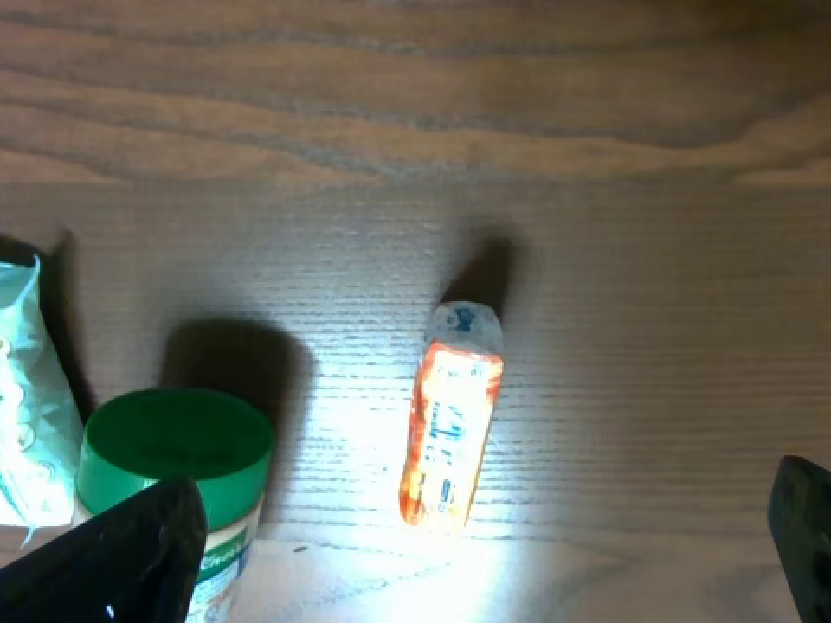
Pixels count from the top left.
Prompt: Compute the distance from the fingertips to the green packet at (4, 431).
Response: From the fingertips, the distance to the green packet at (4, 431) comes to 22.5 centimetres.

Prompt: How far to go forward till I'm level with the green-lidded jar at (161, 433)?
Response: For the fingertips to be even with the green-lidded jar at (161, 433), the arm must advance 9.7 centimetres.

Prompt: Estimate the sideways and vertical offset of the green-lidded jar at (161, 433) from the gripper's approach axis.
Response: To center the green-lidded jar at (161, 433) on the tool axis, the gripper moves 11.7 centimetres to the left and 5.7 centimetres down.

